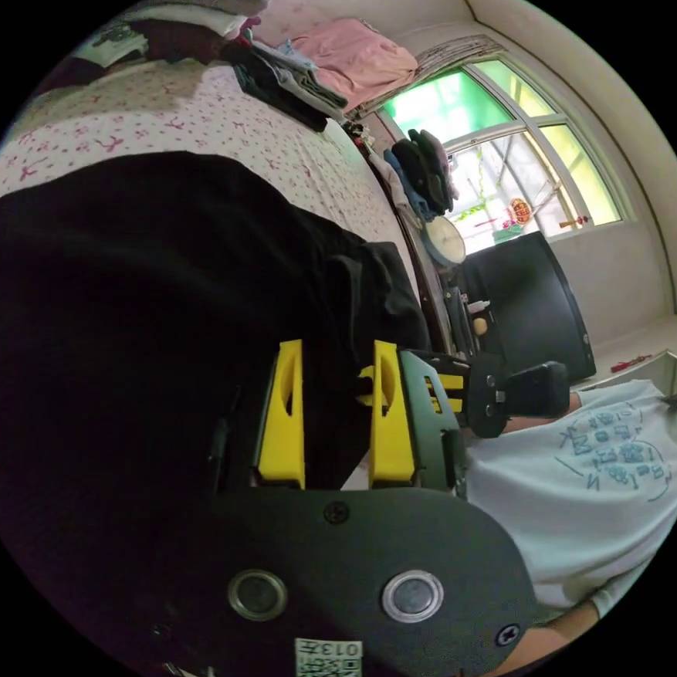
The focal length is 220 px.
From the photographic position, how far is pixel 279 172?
0.294 metres

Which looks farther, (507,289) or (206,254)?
(507,289)

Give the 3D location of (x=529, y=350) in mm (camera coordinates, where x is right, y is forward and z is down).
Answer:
(1114, 979, 62)

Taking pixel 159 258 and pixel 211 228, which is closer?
pixel 159 258

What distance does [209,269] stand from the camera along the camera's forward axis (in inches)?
5.68

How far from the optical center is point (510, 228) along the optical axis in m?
2.732

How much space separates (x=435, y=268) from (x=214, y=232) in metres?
1.324

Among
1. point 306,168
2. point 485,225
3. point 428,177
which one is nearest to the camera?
point 306,168

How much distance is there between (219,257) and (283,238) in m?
0.085

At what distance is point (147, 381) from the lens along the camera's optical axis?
0.098m

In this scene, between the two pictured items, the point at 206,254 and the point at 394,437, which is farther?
the point at 206,254

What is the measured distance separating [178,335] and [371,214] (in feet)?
2.096

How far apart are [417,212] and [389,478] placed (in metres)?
1.146

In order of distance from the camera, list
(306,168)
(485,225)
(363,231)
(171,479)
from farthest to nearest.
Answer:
(485,225) > (363,231) > (306,168) > (171,479)

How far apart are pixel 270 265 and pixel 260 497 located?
0.625ft

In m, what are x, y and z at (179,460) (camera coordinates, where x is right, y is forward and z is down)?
(-0.099, 0.100, 0.075)

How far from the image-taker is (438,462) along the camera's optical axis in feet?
0.203

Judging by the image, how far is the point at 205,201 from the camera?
0.145 metres

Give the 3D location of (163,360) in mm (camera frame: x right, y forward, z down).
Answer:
(-109, 109, 13)

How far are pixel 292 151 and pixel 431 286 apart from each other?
77.3cm

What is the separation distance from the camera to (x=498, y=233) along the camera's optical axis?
293.3 cm

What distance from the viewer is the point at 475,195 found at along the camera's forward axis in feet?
10.334

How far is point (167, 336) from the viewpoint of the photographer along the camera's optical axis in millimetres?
113
